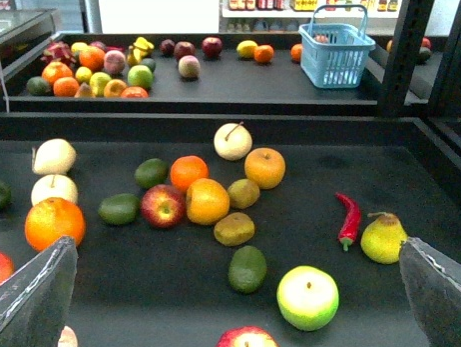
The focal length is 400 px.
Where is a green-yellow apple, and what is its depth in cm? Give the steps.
Location: (307, 297)
Edges: (280, 280), (333, 315)
Apparent size = √((333 - 280)² + (315 - 280)²) = 64 px
Real size ≈ 8.1 cm
Depth = focal length · real size / apparent size = 400 · 8.1 / 64 = 50.6 cm
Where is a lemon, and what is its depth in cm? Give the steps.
Location: (384, 237)
Edges: (375, 262), (392, 213)
Apparent size = √((392 - 375)² + (262 - 213)²) = 52 px
Real size ≈ 8.5 cm
Depth = focal length · real size / apparent size = 400 · 8.5 / 52 = 65.4 cm
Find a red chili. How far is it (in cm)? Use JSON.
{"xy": [349, 219], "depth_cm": 71.7}
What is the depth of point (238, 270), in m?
0.591
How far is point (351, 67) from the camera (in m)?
1.296
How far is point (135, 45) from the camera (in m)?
1.595
